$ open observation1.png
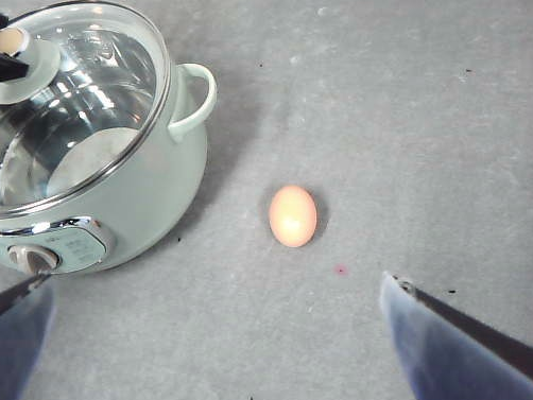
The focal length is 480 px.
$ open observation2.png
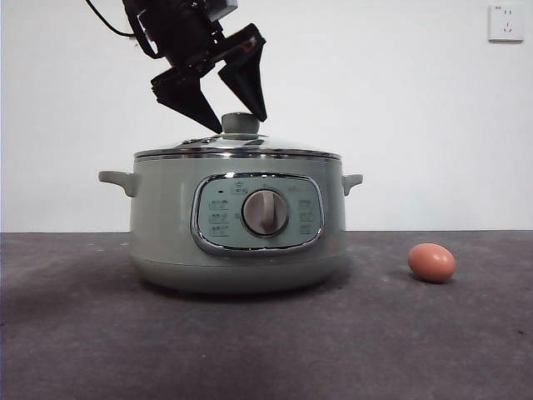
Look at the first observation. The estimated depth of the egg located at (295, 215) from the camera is 417 millimetres.
